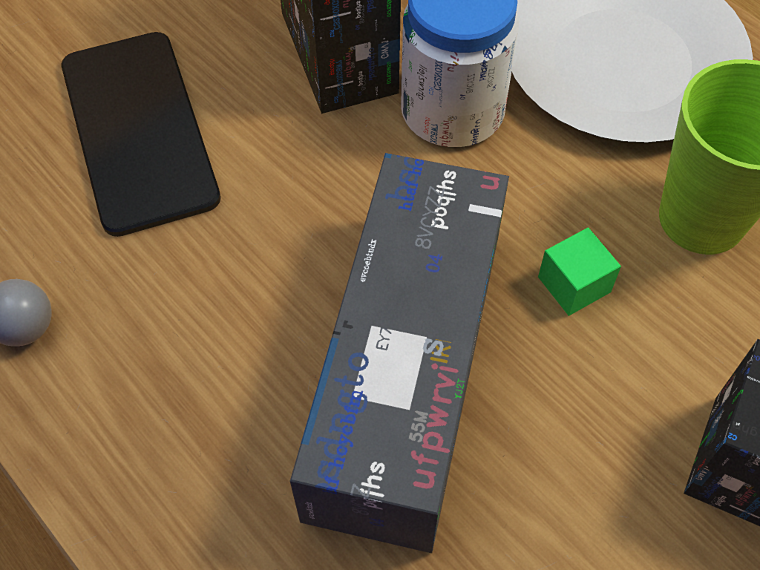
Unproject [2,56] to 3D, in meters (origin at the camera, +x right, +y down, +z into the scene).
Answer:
(-0.270, -0.164, 0.720)

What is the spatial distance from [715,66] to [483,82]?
136 mm

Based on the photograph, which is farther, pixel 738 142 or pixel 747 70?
pixel 738 142

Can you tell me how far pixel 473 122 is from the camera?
2.133 feet

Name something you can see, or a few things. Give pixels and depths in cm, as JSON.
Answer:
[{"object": "phone", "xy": [139, 134], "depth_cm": 67.4}, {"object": "plate", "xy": [621, 59], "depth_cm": 71.1}]

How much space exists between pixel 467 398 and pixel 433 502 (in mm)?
113

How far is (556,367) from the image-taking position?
0.596 m

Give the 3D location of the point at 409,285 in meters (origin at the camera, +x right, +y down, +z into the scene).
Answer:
(0.016, 0.000, 0.543)

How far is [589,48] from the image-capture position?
716 millimetres

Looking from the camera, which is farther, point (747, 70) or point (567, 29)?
point (567, 29)

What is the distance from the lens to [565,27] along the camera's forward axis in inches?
28.61

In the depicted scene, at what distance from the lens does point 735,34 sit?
27.77 inches

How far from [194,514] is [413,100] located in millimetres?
292

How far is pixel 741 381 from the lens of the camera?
0.513 m

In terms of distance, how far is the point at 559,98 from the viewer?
68.3cm

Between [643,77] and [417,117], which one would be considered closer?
[417,117]

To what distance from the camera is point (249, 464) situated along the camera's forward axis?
22.30 inches

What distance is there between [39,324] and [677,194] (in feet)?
1.260
